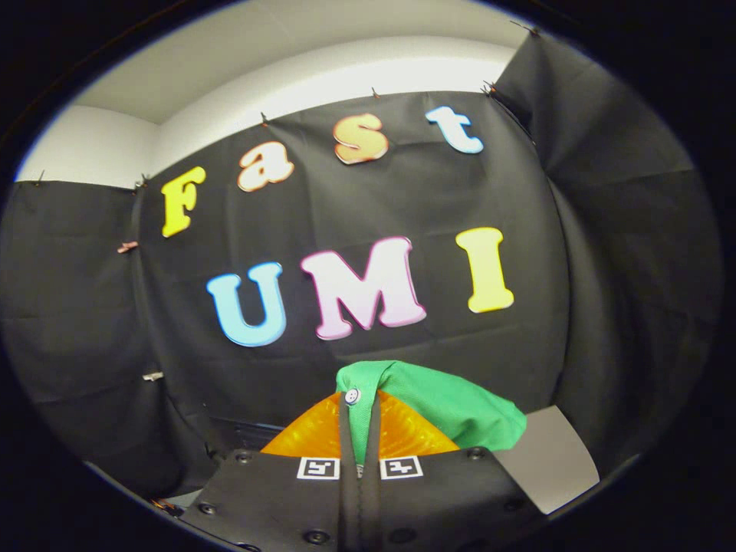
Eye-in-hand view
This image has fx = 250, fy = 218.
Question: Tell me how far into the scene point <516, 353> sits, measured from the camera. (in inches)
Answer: about 28.6 inches

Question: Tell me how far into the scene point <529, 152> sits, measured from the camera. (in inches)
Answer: about 27.6 inches

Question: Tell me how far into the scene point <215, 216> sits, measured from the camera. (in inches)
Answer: about 32.6 inches

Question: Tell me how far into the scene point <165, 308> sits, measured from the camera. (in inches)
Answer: about 32.6 inches

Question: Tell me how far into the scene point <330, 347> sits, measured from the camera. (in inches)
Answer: about 30.8 inches

